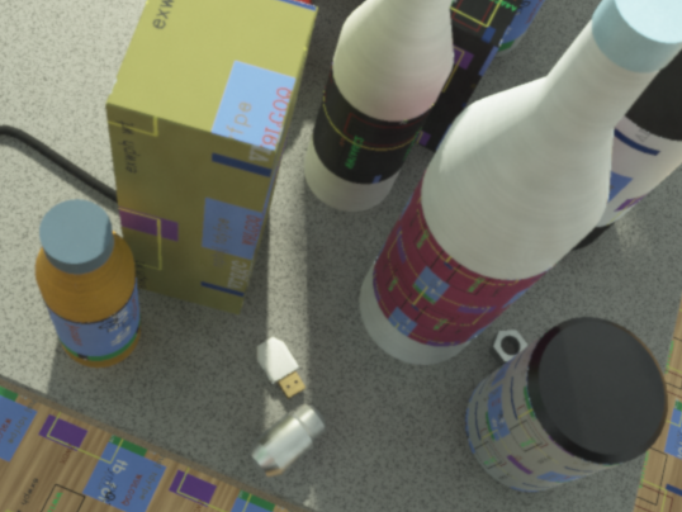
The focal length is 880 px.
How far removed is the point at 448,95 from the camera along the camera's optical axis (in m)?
0.54

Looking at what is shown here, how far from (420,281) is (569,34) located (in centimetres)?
30.8

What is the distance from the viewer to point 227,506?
1074 millimetres

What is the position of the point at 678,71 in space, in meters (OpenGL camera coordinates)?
(0.158, 0.086, -0.408)

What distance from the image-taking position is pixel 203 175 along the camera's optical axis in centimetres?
37.3

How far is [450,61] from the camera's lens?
44.7 centimetres

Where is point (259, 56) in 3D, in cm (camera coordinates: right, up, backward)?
(-3.3, 8.1, -35.6)

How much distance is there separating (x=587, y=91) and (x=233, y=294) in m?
0.26

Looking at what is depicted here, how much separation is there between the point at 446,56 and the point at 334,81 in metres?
0.06

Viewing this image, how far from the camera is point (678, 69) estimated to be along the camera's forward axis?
0.41m

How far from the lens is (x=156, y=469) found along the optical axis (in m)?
1.08

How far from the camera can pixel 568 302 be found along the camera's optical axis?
0.57 metres

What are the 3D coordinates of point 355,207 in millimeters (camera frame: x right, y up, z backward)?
(9, 31, -561)

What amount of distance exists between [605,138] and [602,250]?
0.887 ft

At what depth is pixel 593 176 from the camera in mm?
345

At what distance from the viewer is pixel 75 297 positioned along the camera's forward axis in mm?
403
